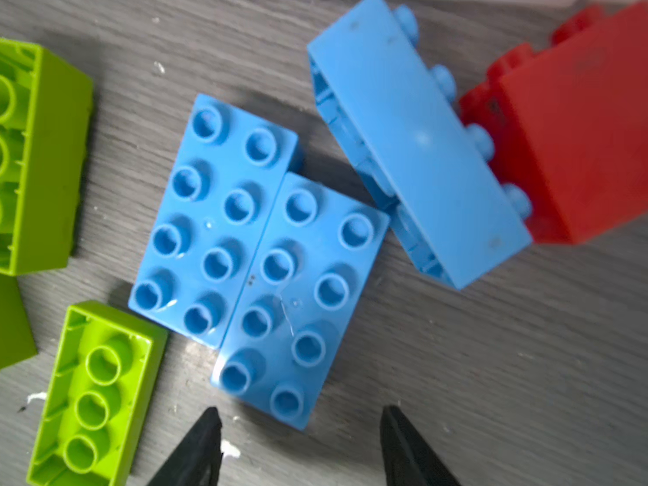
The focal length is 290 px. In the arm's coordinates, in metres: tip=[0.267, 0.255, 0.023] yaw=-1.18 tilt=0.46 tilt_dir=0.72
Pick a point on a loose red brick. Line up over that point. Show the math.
Loose red brick: pixel (600, 126)
Where the gripper would land: (301, 420)
Offset right in the picture ≈ 0.067 m
Offset up in the picture ≈ 0.076 m
Picture right, in the arm's axes = (cos(yaw), sin(yaw)) = (cos(-1.18), sin(-1.18)) = (0.381, -0.925)
Picture up, in the arm's axes = (-sin(yaw), cos(yaw)) = (0.925, 0.381)
Move = offset right × picture right + offset up × picture up = 0.067 × (0.381, -0.925) + 0.076 × (0.925, 0.381) = (0.096, -0.033) m
Goal = tip + move = (0.267, 0.255) + (0.096, -0.033) = (0.363, 0.222) m
Length of the move = √(0.096² + (-0.033)²) = 0.102 m
Lined up already (within 0.02 m)? 0.102 ≥ 0.02, so no
